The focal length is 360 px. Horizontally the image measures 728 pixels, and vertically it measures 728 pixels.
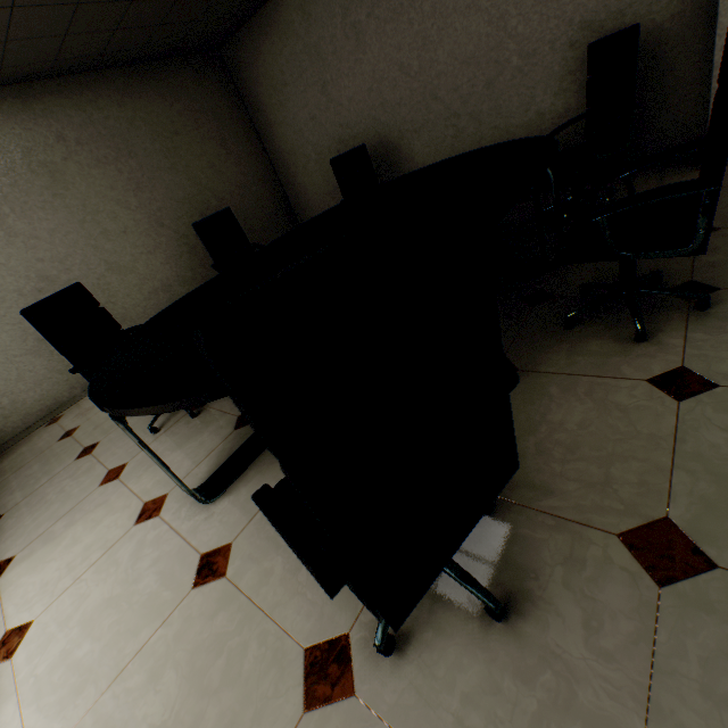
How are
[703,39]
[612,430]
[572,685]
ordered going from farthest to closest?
[703,39], [612,430], [572,685]

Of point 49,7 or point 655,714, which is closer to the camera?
point 655,714

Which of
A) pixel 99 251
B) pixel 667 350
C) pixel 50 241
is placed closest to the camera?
pixel 667 350

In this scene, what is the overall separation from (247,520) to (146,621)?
53cm

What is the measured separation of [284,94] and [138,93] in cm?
187

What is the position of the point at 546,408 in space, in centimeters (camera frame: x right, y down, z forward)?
(81, 20, 162)

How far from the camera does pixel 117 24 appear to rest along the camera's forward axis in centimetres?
358

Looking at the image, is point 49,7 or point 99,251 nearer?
point 49,7

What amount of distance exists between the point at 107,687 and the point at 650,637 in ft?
5.89

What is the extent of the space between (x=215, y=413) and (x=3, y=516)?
173 centimetres

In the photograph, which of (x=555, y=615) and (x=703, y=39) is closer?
(x=555, y=615)

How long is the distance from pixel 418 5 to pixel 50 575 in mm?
5595

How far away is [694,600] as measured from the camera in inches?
37.1

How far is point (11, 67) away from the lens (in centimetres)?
349

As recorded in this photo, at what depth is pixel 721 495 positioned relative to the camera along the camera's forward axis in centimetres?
111

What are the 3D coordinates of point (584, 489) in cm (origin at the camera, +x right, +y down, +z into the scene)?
(77, 44, 128)

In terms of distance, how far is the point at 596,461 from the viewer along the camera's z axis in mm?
1342

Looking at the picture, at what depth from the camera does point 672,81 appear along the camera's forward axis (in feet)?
10.1

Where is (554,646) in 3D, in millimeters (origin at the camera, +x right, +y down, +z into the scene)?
(508, 754, 971)

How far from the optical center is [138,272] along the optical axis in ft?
15.6

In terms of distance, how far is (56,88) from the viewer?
403 centimetres

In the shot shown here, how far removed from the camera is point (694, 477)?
1.18m

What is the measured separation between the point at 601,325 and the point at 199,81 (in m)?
6.13
